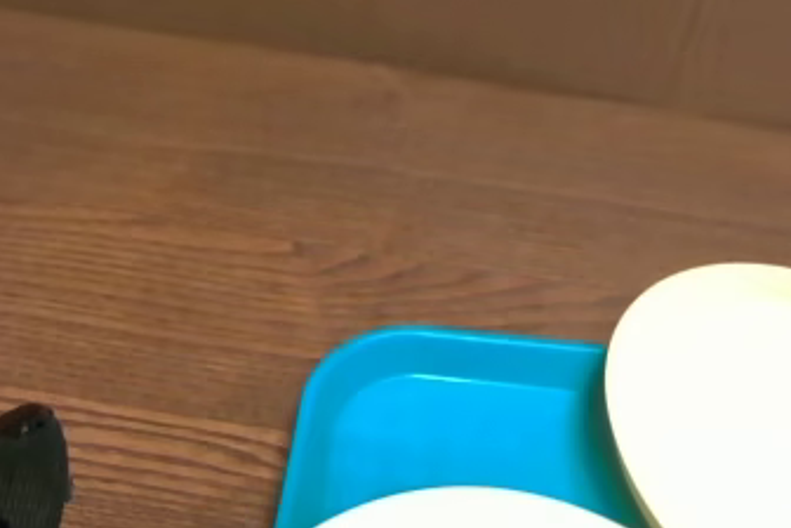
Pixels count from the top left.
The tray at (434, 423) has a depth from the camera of 30.8 centimetres.
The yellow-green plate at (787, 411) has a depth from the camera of 31.8 centimetres.
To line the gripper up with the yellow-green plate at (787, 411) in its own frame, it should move 14.7 centimetres right and 15.6 centimetres down.
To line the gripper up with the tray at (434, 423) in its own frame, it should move 0.1 centimetres left and 15.2 centimetres down.
